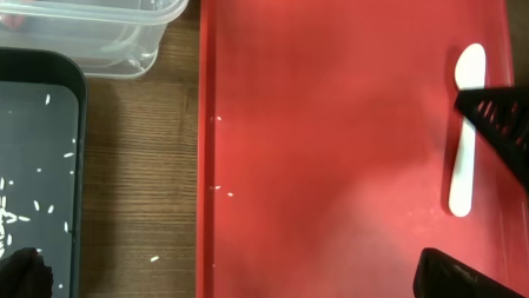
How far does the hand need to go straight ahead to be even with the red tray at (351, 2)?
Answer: 28.5cm
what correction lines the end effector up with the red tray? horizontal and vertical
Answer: right by 10.6cm; up by 2.7cm
